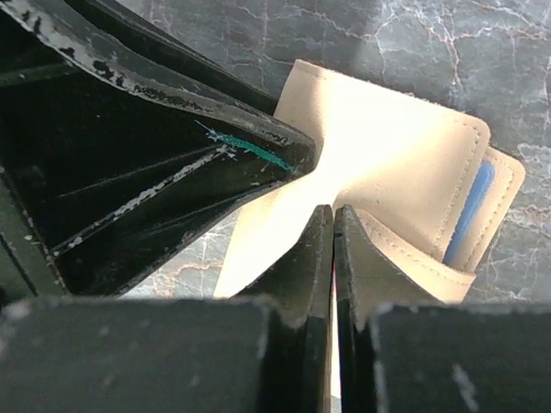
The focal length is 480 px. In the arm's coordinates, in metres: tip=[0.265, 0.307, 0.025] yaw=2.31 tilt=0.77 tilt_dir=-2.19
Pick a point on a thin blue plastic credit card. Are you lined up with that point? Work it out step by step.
Thin blue plastic credit card: pixel (475, 203)
Where the gripper would land if it went straight down: (348, 198)
Offset right in the image ≈ 0.043 m
Offset up in the image ≈ 0.003 m
Image right, in the arm's axes = (cos(yaw), sin(yaw)) = (cos(2.31), sin(2.31)) = (-0.674, 0.739)
Image up, in the arm's axes = (-sin(yaw), cos(yaw)) = (-0.739, -0.674)
Move = offset right × image right + offset up × image up = 0.043 × (-0.674, 0.739) + 0.003 × (-0.739, -0.674) = (-0.031, 0.030) m
Goal = tip + move = (0.265, 0.307) + (-0.031, 0.030) = (0.234, 0.337) m
Distance to move = √((-0.031)² + 0.030²) = 0.043 m
Lined up (within 0.02 m)? 0.043 ≥ 0.02, so no
